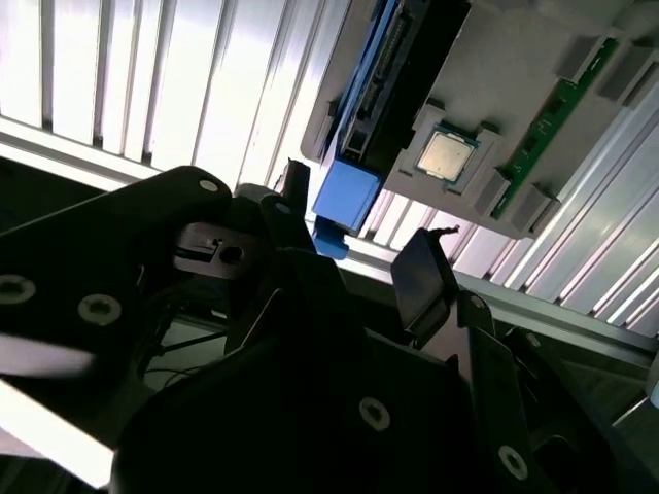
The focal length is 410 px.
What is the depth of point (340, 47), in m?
0.278
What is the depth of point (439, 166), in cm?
30.5
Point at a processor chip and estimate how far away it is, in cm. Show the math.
Location: (447, 153)
Edge pixels: (435, 176), (456, 135)
Size in pixels = √((456 - 435)² + (176 - 135)²) = 46 px
True size ≈ 3.3 cm
Depth = focal length × true size / size in pixels = 410 × 3.3 / 46 = 29.4 cm
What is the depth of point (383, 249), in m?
0.368
